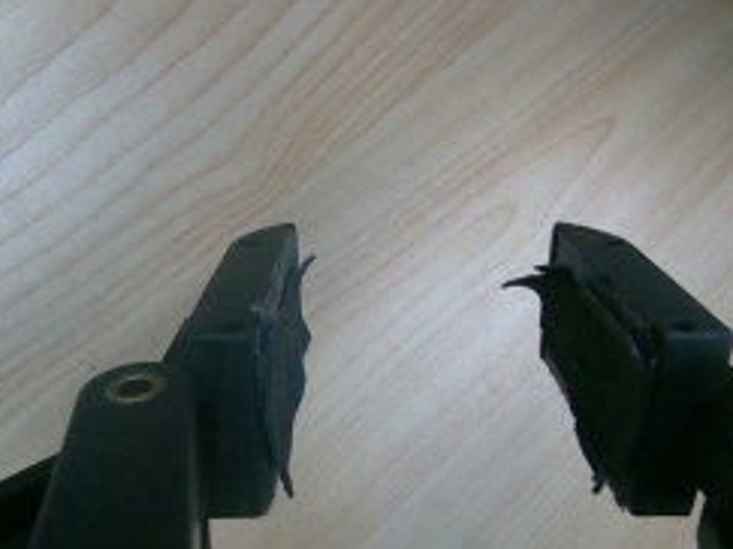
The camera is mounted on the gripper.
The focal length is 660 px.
Work out how far pixel (680, 28) is from the camera's viewpoint. Tell me briefly.
Pixel (680, 28) is at a depth of 23.0 cm.
Estimate depth: pixel (716, 119). Tell me briefly.
By my estimate, pixel (716, 119) is 23.0 cm from the camera.
Between pixel (716, 119) and pixel (505, 230), what's the distance? Tell me briefly.
As the crow flies, pixel (716, 119) to pixel (505, 230) is 9.3 cm.
How far does the camera sit from pixel (505, 230)? Tell me briefly.
Pixel (505, 230) is at a depth of 20.7 cm.
how much deeper in the frame is pixel (704, 194) than pixel (46, 110)
Use a full sentence.
The offset in depth of pixel (704, 194) relative to pixel (46, 110) is 4.5 cm.
Estimate how far from the lens pixel (511, 496) is. Use a full sentence.
The estimated depth of pixel (511, 496) from the camera is 19.8 cm.
Depth reading at pixel (453, 188)? Tell me briefly.
The photo places pixel (453, 188) at a depth of 20.4 cm.
